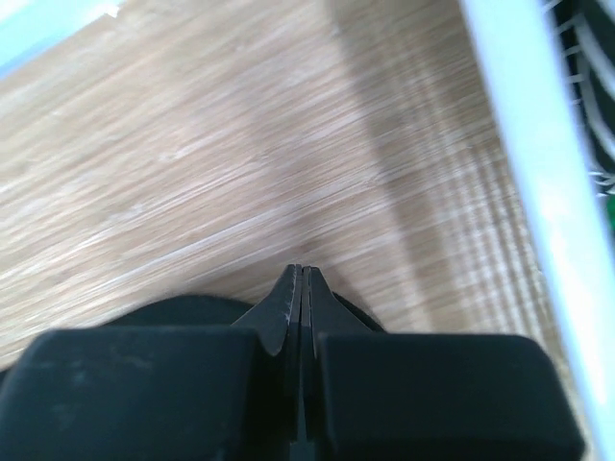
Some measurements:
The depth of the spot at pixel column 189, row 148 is 7.9 inches.
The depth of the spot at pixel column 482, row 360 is 1.3 inches.
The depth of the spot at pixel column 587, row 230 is 3.1 inches.
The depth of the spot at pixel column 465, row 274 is 7.2 inches.
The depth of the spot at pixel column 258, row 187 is 7.7 inches.
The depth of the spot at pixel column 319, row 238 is 7.6 inches.
